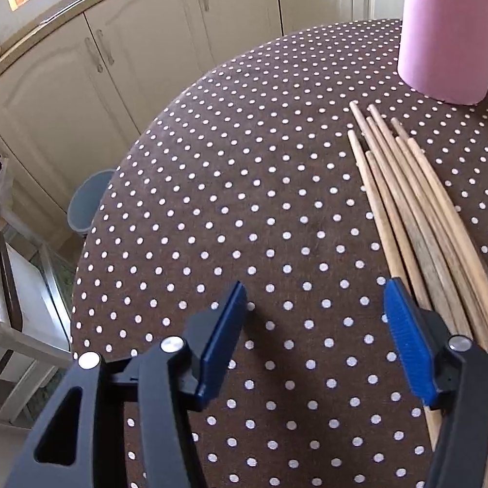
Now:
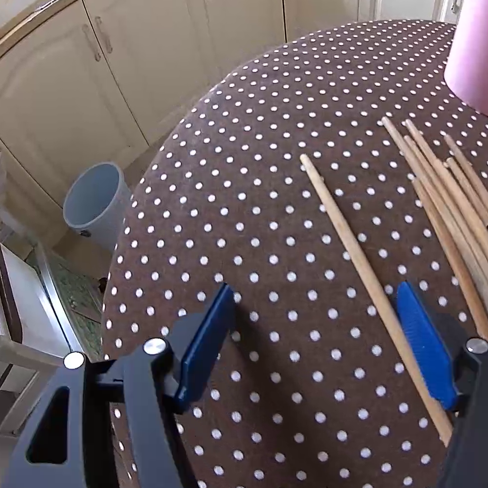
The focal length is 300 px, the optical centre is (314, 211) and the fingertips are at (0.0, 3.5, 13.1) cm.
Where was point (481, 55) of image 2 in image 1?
[423, 40]
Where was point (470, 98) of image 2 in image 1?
[417, 83]
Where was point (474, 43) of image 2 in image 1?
[416, 29]
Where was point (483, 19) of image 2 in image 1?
[421, 5]
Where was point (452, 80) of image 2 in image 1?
[402, 68]
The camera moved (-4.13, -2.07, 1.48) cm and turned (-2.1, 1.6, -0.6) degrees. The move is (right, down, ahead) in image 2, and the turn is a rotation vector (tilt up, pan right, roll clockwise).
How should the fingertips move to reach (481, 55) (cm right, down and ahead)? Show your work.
Same point in image 1: (423, 40)
Lens distortion: too large to triangulate
Depth ≈ 16.0 cm
Right of the camera ≈ 11.4 cm
Down from the camera ≈ -10.6 cm
Offset = (right, down, depth) - fingertips = (11.4, -10.6, 16.0) - (0.0, 3.5, 13.1) = (11.4, -14.1, 2.9) cm
Is that point where the fingertips would close? no
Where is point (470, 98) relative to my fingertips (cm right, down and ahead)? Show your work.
Same point in image 1: (417, 83)
Lens distortion: too large to triangulate
Depth ≈ 18.9 cm
Right of the camera ≈ 11.6 cm
Down from the camera ≈ -8.3 cm
Offset = (right, down, depth) - fingertips = (11.6, -8.3, 18.9) - (0.0, 3.5, 13.1) = (11.6, -11.8, 5.8) cm
Is that point where the fingertips would close? no
